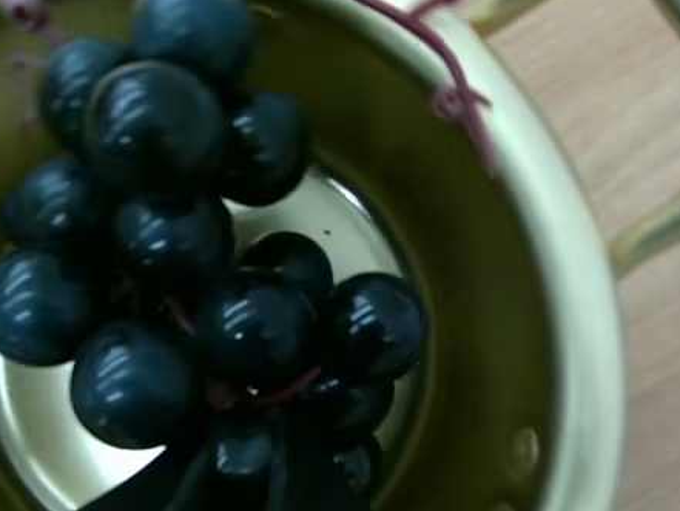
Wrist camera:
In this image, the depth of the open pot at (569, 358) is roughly 10.2 cm.
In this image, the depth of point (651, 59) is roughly 18.4 cm.
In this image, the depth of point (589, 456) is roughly 9.9 cm.
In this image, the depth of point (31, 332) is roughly 9.4 cm.
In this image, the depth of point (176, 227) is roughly 9.4 cm.
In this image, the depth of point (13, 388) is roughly 16.0 cm.
